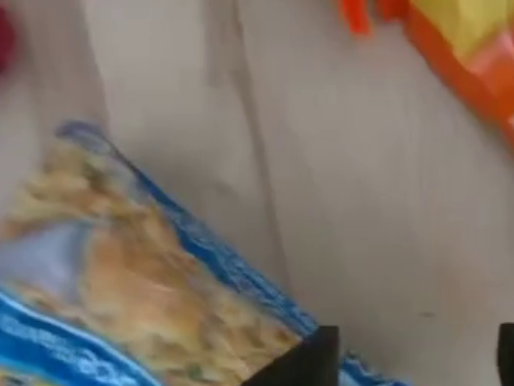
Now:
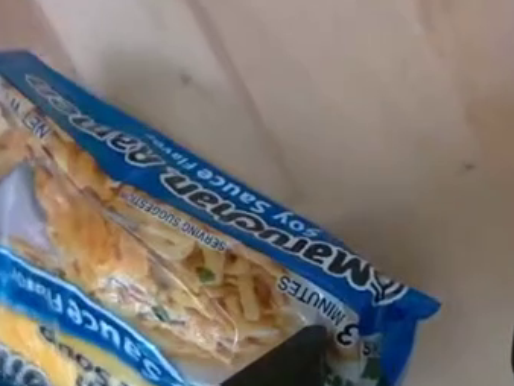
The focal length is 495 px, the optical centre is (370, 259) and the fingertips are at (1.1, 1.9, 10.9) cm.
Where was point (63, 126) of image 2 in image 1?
[156, 202]
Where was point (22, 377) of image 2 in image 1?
out of view
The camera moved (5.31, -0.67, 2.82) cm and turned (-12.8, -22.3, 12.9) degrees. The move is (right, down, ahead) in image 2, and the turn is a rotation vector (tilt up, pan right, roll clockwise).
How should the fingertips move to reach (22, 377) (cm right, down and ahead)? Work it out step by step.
In image 1: out of view, so can't triangulate
Estimated depth: about 14.6 cm
Right of the camera = (x - centre x) * depth / focal length = (22 - 370) * 14.6 / 495 = -10.3 cm
Down from the camera = (y - centre y) * depth / focal length = (377 - 259) * 14.6 / 495 = 3.5 cm
From the fingertips = (right, down, depth) - fingertips = (-10.3, 3.5, 14.6) - (1.1, 1.9, 10.9) = (-11.4, 1.6, 3.7) cm
Would closing now pinch that exact spot? no
